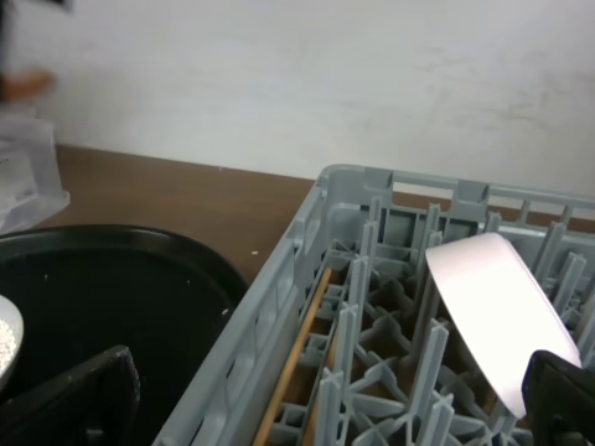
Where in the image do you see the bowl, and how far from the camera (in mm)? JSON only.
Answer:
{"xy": [502, 315], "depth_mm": 220}

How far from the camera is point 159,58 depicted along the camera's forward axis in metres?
0.63

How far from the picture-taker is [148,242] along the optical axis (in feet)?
1.47

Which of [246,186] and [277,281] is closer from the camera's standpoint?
[277,281]

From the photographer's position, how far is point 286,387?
0.28m

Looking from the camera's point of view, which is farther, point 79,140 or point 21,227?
point 79,140

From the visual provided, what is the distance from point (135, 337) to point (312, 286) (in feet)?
0.51

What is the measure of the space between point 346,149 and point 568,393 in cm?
56.0

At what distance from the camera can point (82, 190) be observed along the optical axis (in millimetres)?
594

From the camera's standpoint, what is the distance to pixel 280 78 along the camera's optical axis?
59.4cm

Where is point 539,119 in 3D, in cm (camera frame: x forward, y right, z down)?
(52.1, 33.0, -14.1)

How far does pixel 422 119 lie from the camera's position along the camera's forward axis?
564 mm

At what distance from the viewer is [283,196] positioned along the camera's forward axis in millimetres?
592

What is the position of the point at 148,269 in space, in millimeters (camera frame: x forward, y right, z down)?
(422, -151, 47)

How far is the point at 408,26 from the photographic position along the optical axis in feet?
1.70

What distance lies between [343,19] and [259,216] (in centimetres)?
28.8

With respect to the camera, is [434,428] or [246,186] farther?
[246,186]

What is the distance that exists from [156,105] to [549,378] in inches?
27.14
